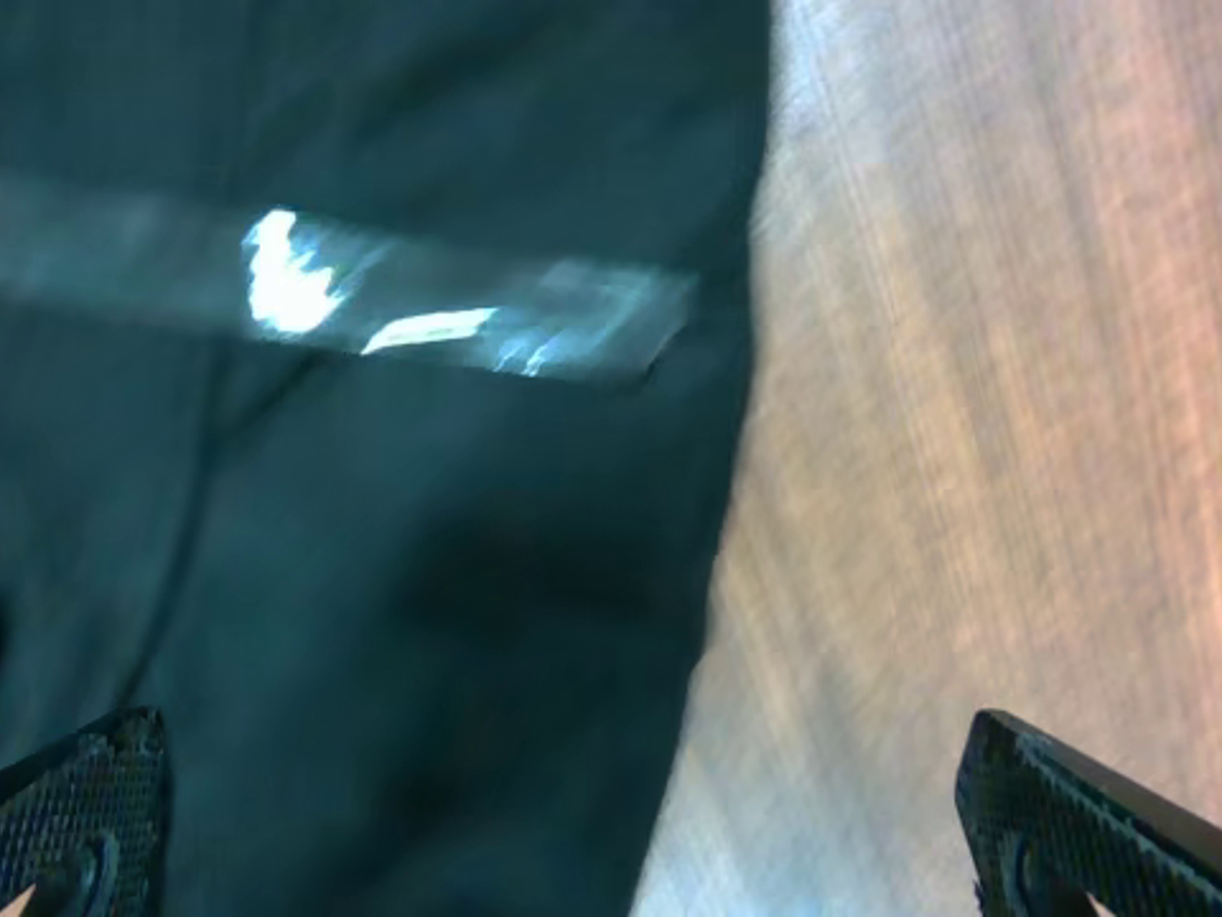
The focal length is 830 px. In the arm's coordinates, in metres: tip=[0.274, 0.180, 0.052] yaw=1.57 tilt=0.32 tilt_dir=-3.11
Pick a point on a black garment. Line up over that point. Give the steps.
Black garment: pixel (357, 556)
Going straight down, the gripper lands at: (568, 589)
Offset right in the picture ≈ -0.040 m
Offset up in the picture ≈ 0.006 m
Picture right, in the arm's axes = (cos(yaw), sin(yaw)) = (cos(1.57), sin(1.57)) = (0.001, 1.000)
Picture up, in the arm's axes = (-sin(yaw), cos(yaw)) = (-1.000, 0.001)
Move = offset right × picture right + offset up × picture up = -0.040 × (0.001, 1.000) + 0.006 × (-1.000, 0.001) = (-0.006, -0.040) m
New position = tip + move = (0.274, 0.180) + (-0.006, -0.040) = (0.268, 0.140) m
Length of the move = √((-0.006)² + (-0.040)²) = 0.040 m
Already lined up (within 0.02 m)? 0.040 ≥ 0.02, so no
